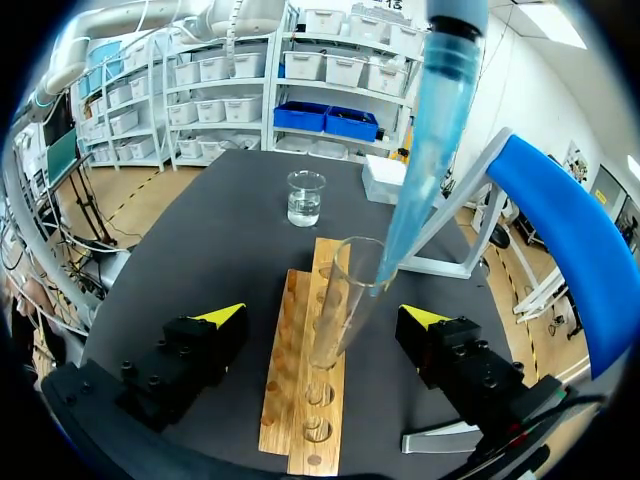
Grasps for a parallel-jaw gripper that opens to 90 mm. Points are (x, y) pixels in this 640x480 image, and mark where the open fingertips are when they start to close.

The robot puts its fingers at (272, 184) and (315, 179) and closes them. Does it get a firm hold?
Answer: No

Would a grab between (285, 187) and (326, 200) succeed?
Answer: Yes

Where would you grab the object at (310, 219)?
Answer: [[281, 191], [329, 196]]

